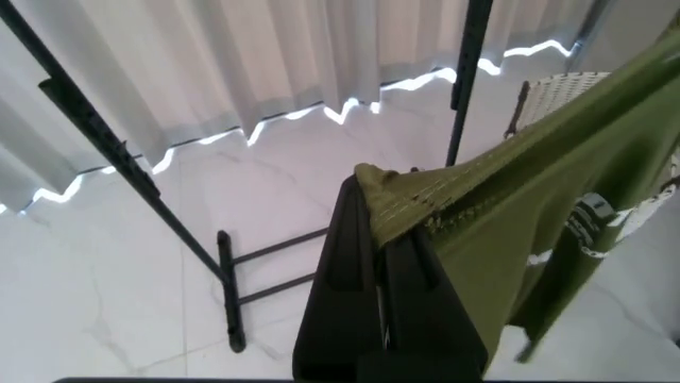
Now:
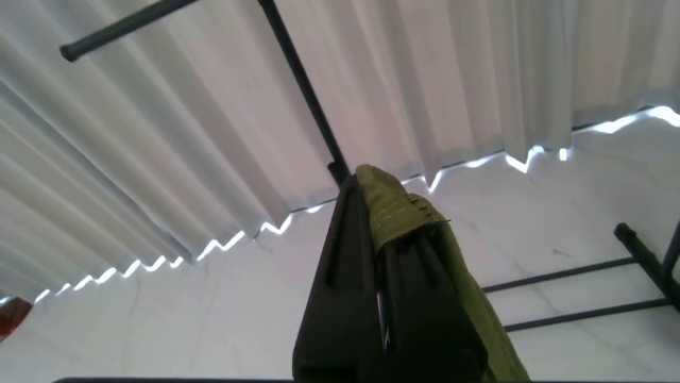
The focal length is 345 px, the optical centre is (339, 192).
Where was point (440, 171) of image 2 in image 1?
[260, 123]
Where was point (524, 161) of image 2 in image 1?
[340, 113]
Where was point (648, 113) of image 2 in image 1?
[439, 74]
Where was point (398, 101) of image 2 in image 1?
[202, 36]
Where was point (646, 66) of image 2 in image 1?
[435, 29]
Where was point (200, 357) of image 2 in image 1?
out of view
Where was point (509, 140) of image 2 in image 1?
[326, 92]
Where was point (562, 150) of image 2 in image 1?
[374, 104]
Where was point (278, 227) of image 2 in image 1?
[61, 193]
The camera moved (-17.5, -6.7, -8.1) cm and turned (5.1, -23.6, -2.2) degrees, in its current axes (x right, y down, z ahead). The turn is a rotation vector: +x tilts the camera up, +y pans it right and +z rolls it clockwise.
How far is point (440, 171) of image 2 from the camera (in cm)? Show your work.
Match in image 1: (260, 123)
Lens distortion: small
With the camera's turn undone = (260, 123) rotated by (-5.1, 23.6, 2.2) degrees = (406, 155)
Shift in x = 406 - 440 = -34 px
Pixels from centre = 406 - 339 = 67 px
Depth = (focal length · move right - pixels from centre · move ahead) / shift = (345 · (-17.5) - 67 · (-8.1)) / (-34) = (-6037.5 - (-542.7)) / (-34) = -5494.8 / (-34) = 161.6 cm
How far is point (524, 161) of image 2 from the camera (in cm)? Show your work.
Match in image 1: (340, 113)
Lens distortion: small
With the camera's turn undone = (340, 113) rotated by (-5.1, 23.6, 2.2) degrees = (492, 142)
Shift in x = 492 - 524 = -32 px
Pixels from centre = 492 - 339 = 153 px
Depth = (focal length · move right - pixels from centre · move ahead) / shift = (345 · (-17.5) - 153 · (-8.1)) / (-32) = (-6037.5 - (-1239.3)) / (-32) = -4798.2 / (-32) = 149.9 cm
